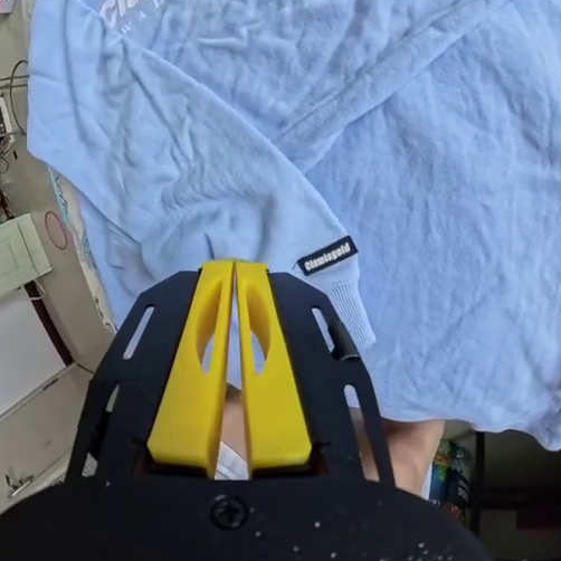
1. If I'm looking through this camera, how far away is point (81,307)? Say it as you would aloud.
two thousand one hundred eight millimetres
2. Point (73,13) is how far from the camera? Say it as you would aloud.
two hundred sixty-one millimetres
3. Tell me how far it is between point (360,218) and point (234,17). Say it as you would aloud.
two hundred eighteen millimetres
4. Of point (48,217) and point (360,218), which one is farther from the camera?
point (48,217)
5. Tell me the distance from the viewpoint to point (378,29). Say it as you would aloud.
one hundred eighty-eight millimetres
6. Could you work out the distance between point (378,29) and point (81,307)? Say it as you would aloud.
two thousand five hundred forty-seven millimetres
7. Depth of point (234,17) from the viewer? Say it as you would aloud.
two hundred twenty-three millimetres
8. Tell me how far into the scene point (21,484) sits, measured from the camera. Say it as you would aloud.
one thousand five hundred forty-eight millimetres
